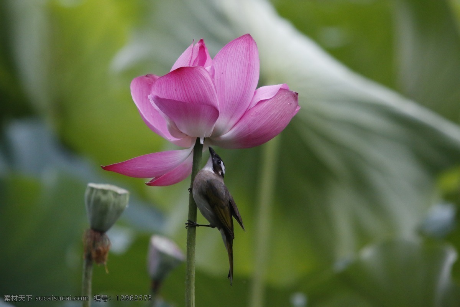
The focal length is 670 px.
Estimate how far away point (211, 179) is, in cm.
78.6
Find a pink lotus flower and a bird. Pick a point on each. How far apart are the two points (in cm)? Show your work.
Pink lotus flower: at (207, 108), depth ≈ 82.3 cm
Bird: at (216, 203), depth ≈ 78.7 cm
Offset across the image ≈ 11.4 cm
Depth offset = 82.3 - 78.7 = 3.6 cm
Distance = √(offset across the image² + depth offset²) = √(11.4² + 3.6²) = 12.0 cm
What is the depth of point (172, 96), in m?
0.82
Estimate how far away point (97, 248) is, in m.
0.90
